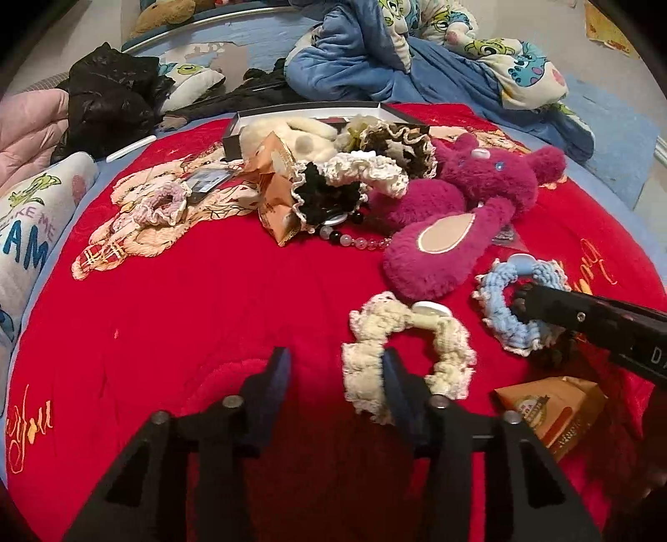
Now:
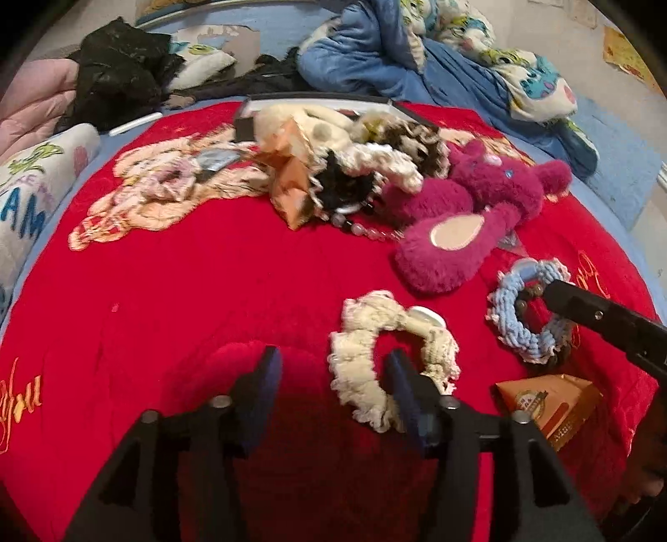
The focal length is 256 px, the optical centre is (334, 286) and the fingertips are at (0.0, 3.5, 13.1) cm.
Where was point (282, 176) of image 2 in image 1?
[266, 193]
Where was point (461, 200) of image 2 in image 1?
[451, 199]
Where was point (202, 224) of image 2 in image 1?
[194, 248]
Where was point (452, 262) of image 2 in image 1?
[441, 267]
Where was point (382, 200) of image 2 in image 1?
[369, 208]
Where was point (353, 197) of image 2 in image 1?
[339, 208]
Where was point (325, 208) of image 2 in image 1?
[310, 221]
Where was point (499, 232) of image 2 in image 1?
[492, 228]
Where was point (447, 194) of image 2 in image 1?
[436, 194]
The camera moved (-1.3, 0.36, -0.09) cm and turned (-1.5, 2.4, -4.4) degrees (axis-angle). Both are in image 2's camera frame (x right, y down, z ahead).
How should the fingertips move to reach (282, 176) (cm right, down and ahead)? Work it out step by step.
In image 1: (266, 193)
Lens distortion: small
With the camera's turn undone = (266, 193) rotated by (1.5, -2.4, 4.4) degrees = (261, 179)
Parallax in x = 261 - 282 = -21 px
Pixels from centre = 261 - 334 = -73 px
Depth = (focal length * move right - pixels from centre * move ahead) / parallax = (256 * (-1.3) - (-73) * (-0.09)) / (-21) = (-332.8 - 6.57) / (-21) = -339.37 / (-21) = 16.2 cm
Right of the camera: about -3.6 cm
Down from the camera: about -7.6 cm
Offset = (right, down, depth) - fingertips = (-3.6, -7.6, 16.2) - (0.0, 3.5, 13.1) = (-3.6, -11.1, 3.1) cm
Would closing now pinch that exact spot? no
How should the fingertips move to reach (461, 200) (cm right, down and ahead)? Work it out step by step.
In image 1: (451, 199)
Lens distortion: too large to triangulate
Depth: about 18.1 cm
Right of the camera: about 10.3 cm
Down from the camera: about -7.0 cm
Offset = (right, down, depth) - fingertips = (10.3, -7.0, 18.1) - (0.0, 3.5, 13.1) = (10.3, -10.5, 5.0) cm
Would closing now pinch that exact spot? no
